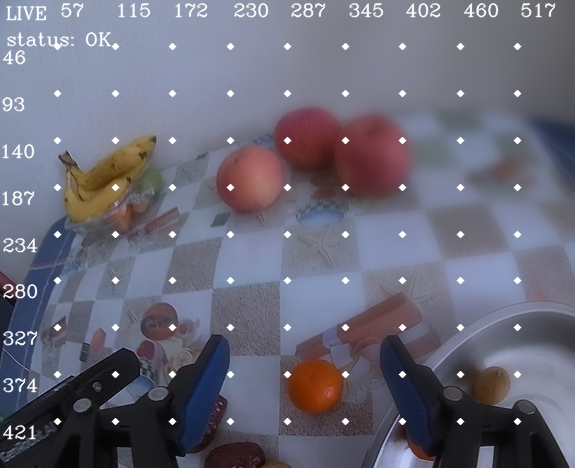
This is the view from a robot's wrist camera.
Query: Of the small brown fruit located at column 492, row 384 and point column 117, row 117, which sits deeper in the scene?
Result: point column 117, row 117
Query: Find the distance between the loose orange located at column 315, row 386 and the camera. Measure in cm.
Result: 14.2
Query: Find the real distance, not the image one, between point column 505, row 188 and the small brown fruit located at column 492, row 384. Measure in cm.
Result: 20.6
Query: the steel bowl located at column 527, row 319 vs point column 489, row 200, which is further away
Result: point column 489, row 200
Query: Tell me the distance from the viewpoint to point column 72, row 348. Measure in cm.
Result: 25.5
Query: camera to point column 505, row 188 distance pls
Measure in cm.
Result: 21.9
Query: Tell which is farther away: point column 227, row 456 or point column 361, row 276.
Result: point column 361, row 276
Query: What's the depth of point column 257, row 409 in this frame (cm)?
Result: 16.7
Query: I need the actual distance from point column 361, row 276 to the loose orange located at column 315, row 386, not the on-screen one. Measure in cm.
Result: 9.3
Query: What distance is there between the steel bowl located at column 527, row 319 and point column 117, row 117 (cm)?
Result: 54.9
